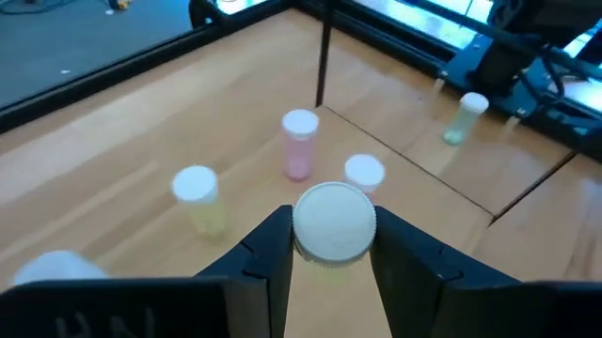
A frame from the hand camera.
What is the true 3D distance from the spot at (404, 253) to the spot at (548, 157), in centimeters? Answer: 40.7 cm.
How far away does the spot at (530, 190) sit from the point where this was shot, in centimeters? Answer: 34.0 cm.
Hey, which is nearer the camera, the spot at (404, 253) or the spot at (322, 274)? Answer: The spot at (404, 253).
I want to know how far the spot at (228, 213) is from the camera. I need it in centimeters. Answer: 24.5 cm.
